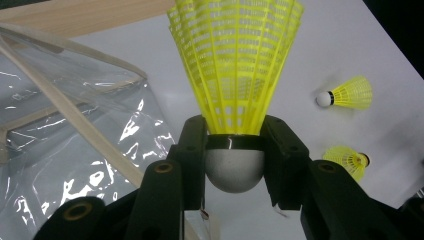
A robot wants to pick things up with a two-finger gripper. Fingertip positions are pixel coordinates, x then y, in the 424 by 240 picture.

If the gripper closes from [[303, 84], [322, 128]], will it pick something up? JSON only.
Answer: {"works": false, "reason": "misses"}

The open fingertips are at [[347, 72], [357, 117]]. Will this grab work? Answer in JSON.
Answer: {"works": true}

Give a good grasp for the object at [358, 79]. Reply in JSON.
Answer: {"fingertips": [[351, 73], [352, 113]]}

